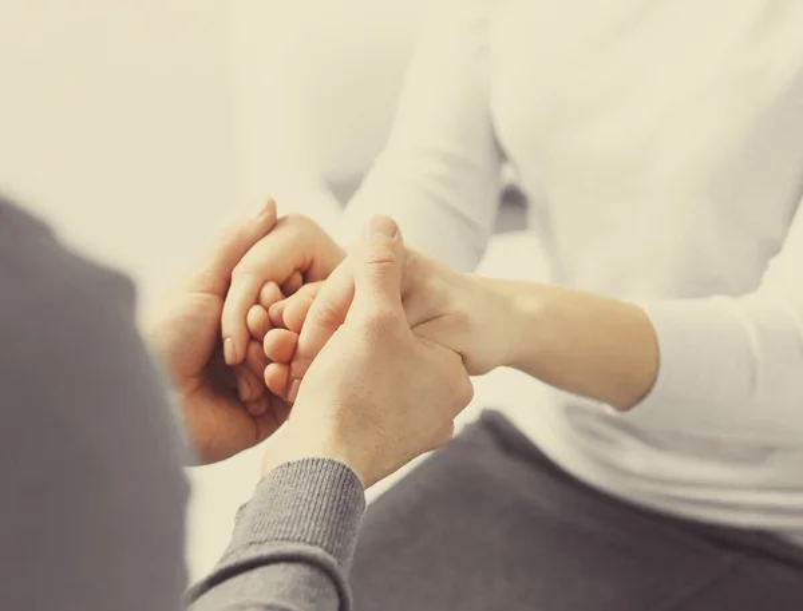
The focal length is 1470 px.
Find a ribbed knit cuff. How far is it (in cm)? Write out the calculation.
Location: (304, 508)
Edge pixels: (237, 519), (364, 499)
Apparent size = √((364 − 237)² + (519 − 499)²) = 129 px
True size ≈ 7.4 cm
Depth = focal length × true size / apparent size = 1470 × 7.4 / 129 = 84.3 cm
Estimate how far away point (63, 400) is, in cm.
61.0
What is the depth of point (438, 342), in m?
1.043
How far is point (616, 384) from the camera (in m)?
1.087
